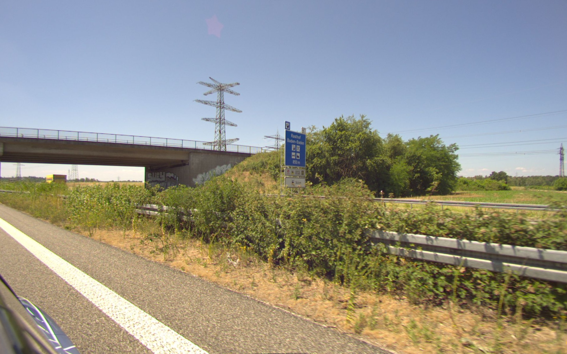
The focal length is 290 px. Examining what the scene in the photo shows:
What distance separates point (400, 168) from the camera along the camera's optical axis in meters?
46.6

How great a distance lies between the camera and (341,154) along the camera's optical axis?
148ft

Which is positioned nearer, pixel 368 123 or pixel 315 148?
pixel 315 148

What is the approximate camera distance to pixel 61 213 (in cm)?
1092

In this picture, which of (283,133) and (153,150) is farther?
(153,150)

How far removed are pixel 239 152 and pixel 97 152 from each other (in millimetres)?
20889

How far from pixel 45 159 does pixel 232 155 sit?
27810 millimetres

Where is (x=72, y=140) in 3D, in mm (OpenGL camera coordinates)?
(-28043, 4662, -40065)

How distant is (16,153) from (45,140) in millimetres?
4489

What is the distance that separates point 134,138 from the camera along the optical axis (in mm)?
42820

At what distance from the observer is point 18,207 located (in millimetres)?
15041

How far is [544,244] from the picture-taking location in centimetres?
299

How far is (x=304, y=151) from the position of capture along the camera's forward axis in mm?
32958

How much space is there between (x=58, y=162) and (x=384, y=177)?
52627mm

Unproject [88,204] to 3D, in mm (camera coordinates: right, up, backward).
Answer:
(-7404, -1084, -11427)

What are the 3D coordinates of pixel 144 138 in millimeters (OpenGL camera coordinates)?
(-19862, 5363, -43487)

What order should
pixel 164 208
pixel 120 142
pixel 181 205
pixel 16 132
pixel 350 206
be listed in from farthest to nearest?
pixel 120 142 > pixel 16 132 > pixel 164 208 > pixel 181 205 > pixel 350 206

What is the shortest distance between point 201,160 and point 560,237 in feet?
153

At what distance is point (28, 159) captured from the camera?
45.7 metres

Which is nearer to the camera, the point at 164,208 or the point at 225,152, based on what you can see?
the point at 164,208

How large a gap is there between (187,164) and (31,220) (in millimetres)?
36505

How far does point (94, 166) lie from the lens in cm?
5285

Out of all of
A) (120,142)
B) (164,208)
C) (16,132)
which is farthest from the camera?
(120,142)
